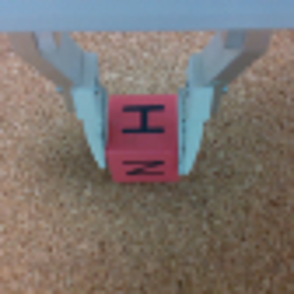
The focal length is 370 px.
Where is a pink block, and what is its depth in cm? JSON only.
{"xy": [141, 145], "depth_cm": 17.8}
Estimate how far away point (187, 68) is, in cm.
23.3
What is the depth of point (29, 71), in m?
0.240
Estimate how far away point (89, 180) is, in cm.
20.1
